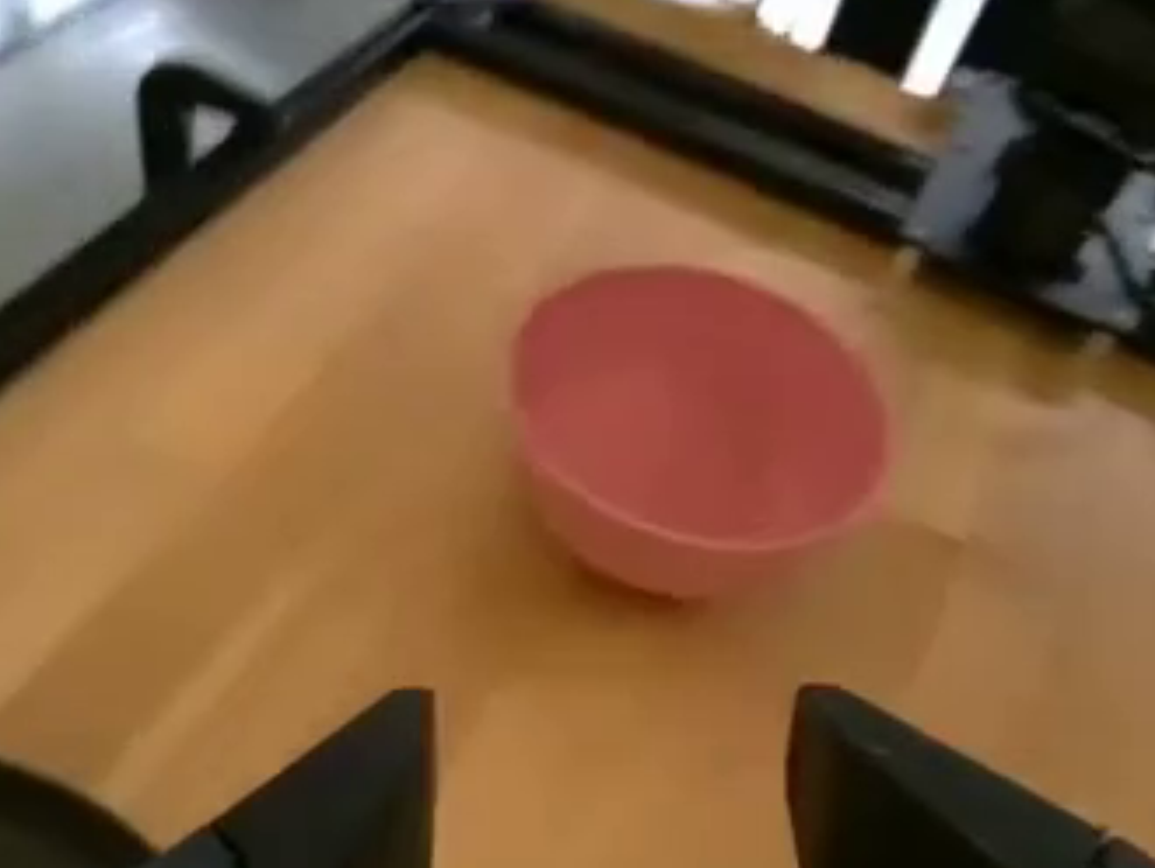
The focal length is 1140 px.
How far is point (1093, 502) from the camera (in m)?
0.529
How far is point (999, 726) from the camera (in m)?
0.441
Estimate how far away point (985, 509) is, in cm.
51.4
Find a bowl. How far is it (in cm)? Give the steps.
Location: (698, 400)
Opposite edges: (519, 432), (887, 432)
Span in the image = 887 - 519 = 368 px
True span ≈ 14.1 cm
Distance = focal length * true span / span in the image = 1140 * 14.1 / 368 = 43.7 cm
